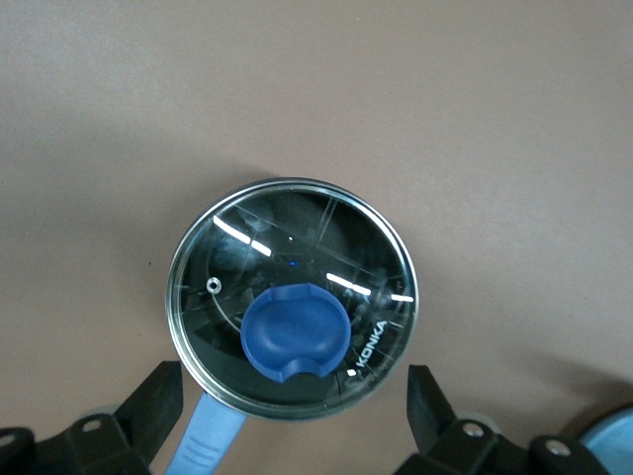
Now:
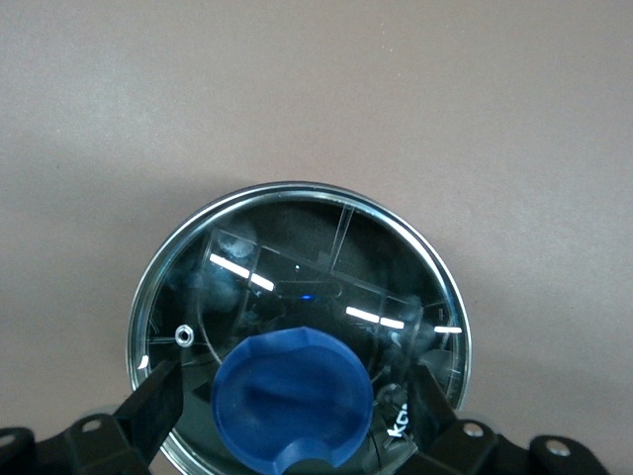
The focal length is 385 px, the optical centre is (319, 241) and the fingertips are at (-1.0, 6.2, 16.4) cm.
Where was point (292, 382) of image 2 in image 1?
[297, 320]
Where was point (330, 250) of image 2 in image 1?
[317, 228]
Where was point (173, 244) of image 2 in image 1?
[207, 217]
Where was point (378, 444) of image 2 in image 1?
[340, 381]
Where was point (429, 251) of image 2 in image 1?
[396, 238]
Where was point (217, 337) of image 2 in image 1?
[236, 288]
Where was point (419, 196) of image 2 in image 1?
[391, 192]
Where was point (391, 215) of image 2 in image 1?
[370, 209]
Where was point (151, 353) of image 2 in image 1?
[181, 298]
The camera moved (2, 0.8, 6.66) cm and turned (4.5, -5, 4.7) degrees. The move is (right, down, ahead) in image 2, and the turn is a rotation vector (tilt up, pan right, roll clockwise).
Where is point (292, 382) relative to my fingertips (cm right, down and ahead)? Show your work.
Same point in image 1: (297, 320)
Lens distortion: small
Without the rotation = (297, 320) rotated by (-4.5, 5, -4.7) degrees = (338, 352)
Parallax in x = 338 − 292 = 46 px
Pixels from centre = 338 − 319 = 19 px
Depth = (focal length × move right − pixels from centre × move ahead) / parallax = (385 × 2 − 19 × 6.66) / 46 = (770 − 126.54) / 46 = 643.46 / 46 = 14.0 cm
Right of the camera = (x − centre x) × depth / focal length = (292 − 319) × 14.0 / 385 = -1.0 cm
Down from the camera = (y − centre y) × depth / focal length = (382 − 241) × 14.0 / 385 = 5.1 cm
From the fingertips = (right, down, depth) − fingertips = (-1.0, 5.1, 14.0) − (-1.0, 6.2, 16.4) = (0.0, -1.1, -2.4) cm
Would the fingertips close on that exact spot? maybe
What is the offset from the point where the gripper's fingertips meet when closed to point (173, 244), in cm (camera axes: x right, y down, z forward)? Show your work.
Same point in image 1: (207, 217)
Lens distortion: small
Without the rotation = (207, 217) rotated by (-4.5, 5, -4.7) degrees = (242, 255)
Parallax in x = 242 − 173 = 69 px
Pixels from centre = 242 − 319 = -77 px
Depth = (focal length × move right − pixels from centre × move ahead) / parallax = (385 × 2 − (-77) × 6.66) / 69 = (770 − (-512.82)) / 69 = 1282.82 / 69 = 18.6 cm
Right of the camera = (x − centre x) × depth / focal length = (173 − 319) × 18.6 / 385 = -7.1 cm
Down from the camera = (y − centre y) × depth / focal length = (244 − 241) × 18.6 / 385 = 0.1 cm
From the fingertips = (right, down, depth) − fingertips = (-7.1, 0.1, 18.6) − (-1.0, 6.2, 16.4) = (-6.1, -6.1, 2.2) cm
Would the fingertips close on that exact spot? no
